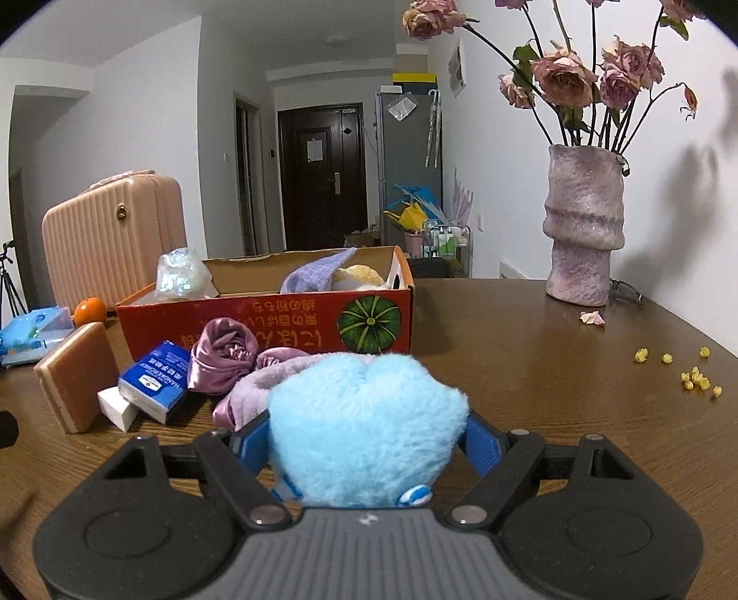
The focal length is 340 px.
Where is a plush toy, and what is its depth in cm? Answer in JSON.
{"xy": [365, 432], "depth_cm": 10.9}
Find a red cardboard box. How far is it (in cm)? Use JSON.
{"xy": [316, 321], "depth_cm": 31.1}
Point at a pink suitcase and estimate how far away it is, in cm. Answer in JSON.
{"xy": [106, 238], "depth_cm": 43.8}
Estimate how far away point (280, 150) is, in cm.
421.0
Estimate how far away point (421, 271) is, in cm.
120.2
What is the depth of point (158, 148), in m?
2.181
